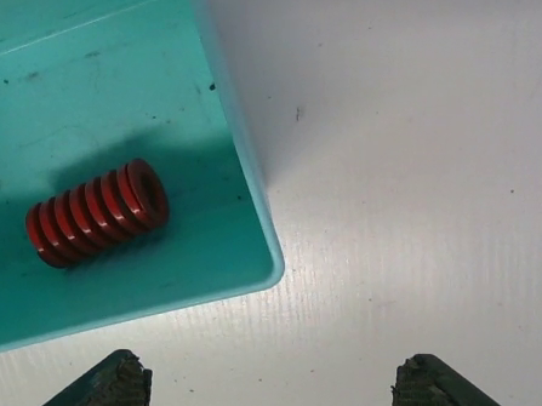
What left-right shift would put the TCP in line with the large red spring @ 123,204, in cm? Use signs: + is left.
+5.6
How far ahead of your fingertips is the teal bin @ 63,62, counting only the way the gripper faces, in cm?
13.2
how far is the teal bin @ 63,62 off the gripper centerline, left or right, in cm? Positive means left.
+8.3
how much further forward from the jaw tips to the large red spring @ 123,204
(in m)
0.097
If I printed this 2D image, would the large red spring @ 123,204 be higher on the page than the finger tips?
yes
